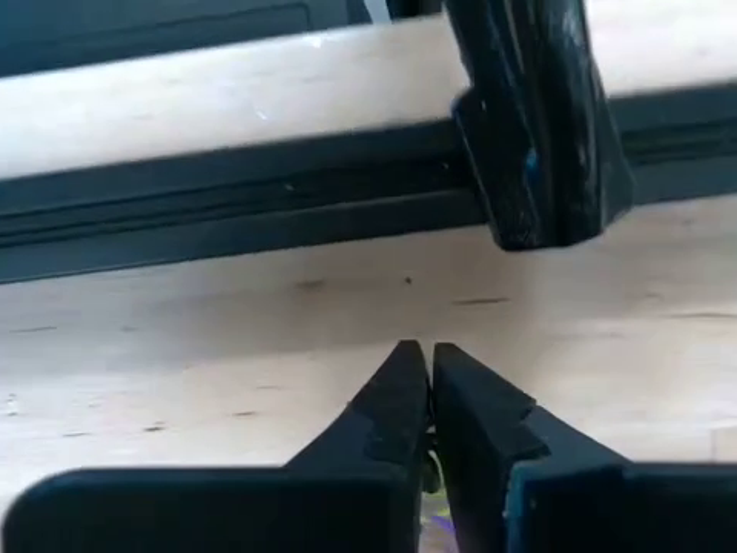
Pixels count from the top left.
Q: From this vantage point, how far off is pixel [309, 166], in centimetres?
A: About 9.5 cm
Q: what is distance of pixel [475, 234] to the camera
Report lengths in centimetres.
A: About 10.6 cm
Q: Which one is less deep in the scene, pixel [487, 188] or pixel [287, 99]?
A: Pixel [487, 188]
Q: Tell me the distance from the viewpoint to pixel [126, 72]. Report lengths in centimetres.
A: About 10.8 cm
Q: Check whether the distance from the camera to pixel [696, 347] is below 18 cm. True or false?
A: True
Q: How far does the camera sit from pixel [45, 158], in centimetres?
A: About 11.0 cm
Q: Work out how far pixel [45, 158] is from pixel [487, 188]. Report lengths in centimetres.
A: About 9.5 cm
